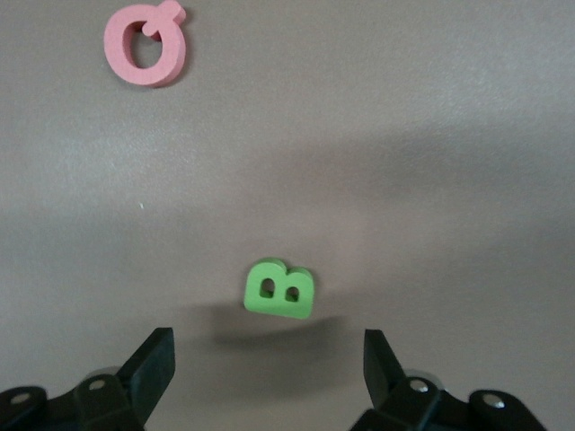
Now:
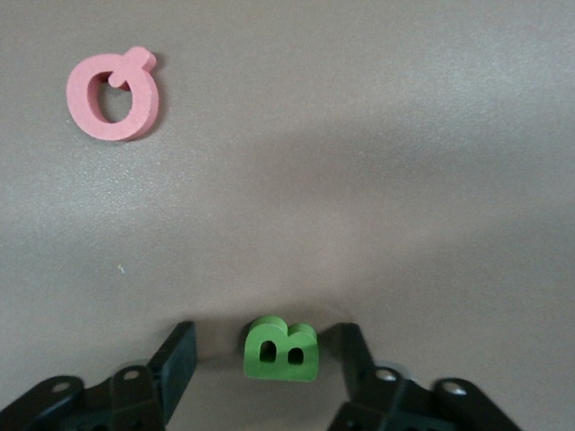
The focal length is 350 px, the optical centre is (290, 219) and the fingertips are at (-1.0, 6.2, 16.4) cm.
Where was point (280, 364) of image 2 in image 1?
[278, 300]
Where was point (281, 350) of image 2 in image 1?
[279, 288]
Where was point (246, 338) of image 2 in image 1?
[248, 274]
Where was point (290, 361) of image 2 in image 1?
[287, 298]
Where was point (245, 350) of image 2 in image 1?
[247, 285]
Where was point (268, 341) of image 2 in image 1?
[268, 278]
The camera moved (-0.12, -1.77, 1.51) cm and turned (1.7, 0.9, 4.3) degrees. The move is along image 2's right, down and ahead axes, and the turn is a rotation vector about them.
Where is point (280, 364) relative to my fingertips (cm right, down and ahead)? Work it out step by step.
Same point in image 1: (278, 300)
Lens distortion: small
Without the rotation = (278, 300) rotated by (-1.7, -0.9, -4.3) degrees = (279, 312)
Parallax in y = 312 − 364 = -52 px
Pixels from centre = 312 − 219 = 93 px
Depth = (focal length × move down − pixels from centre × move ahead) ÷ parallax = (350 × (-1.77) − 93 × 1.51) ÷ (-52) = (-619.5 − 140.43) ÷ (-52) = -759.93 ÷ (-52) = 14.6 cm
Right of the camera = (x − centre x) × depth ÷ focal length = (280 − 290) × 14.6 ÷ 350 = -0.4 cm
Down from the camera = (y − centre y) × depth ÷ focal length = (364 − 219) × 14.6 ÷ 350 = 6.0 cm
From the fingertips = (right, down, depth) − fingertips = (-0.4, 6.0, 14.6) − (-1.0, 6.2, 16.4) = (0.6, -0.2, -1.8) cm
Between the fingers? yes
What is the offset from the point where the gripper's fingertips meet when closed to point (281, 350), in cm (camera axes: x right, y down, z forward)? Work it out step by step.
Same point in image 1: (279, 288)
Lens distortion: small
Without the rotation = (279, 288) rotated by (-1.7, -0.9, -4.3) degrees = (279, 300)
Parallax in y = 300 − 350 = -50 px
Pixels from centre = 300 − 219 = 81 px
Depth = (focal length × move down − pixels from centre × move ahead) ÷ parallax = (350 × (-1.77) − 81 × 1.51) ÷ (-50) = (-619.5 − 122.31) ÷ (-50) = -741.81 ÷ (-50) = 14.8 cm
Right of the camera = (x − centre x) × depth ÷ focal length = (281 − 290) × 14.8 ÷ 350 = -0.4 cm
Down from the camera = (y − centre y) × depth ÷ focal length = (350 − 219) × 14.8 ÷ 350 = 5.5 cm
From the fingertips = (right, down, depth) − fingertips = (-0.4, 5.5, 14.8) − (-1.0, 6.2, 16.4) = (0.6, -0.7, -1.6) cm
Between the fingers? yes
